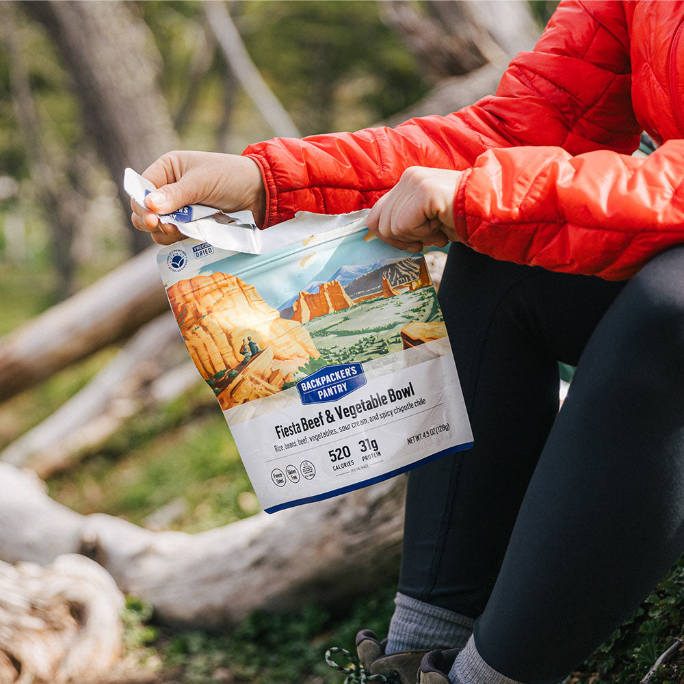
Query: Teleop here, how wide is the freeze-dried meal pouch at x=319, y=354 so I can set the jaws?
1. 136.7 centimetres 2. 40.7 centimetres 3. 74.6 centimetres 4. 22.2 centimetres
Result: 4
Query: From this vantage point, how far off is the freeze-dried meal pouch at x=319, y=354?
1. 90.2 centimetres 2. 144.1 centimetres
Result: 1
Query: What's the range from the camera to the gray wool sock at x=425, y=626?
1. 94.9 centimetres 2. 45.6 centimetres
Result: 1
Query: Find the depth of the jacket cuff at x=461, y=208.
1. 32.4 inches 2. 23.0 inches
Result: 1
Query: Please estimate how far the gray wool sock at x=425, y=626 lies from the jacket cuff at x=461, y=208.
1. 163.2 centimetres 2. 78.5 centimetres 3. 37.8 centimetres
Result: 3
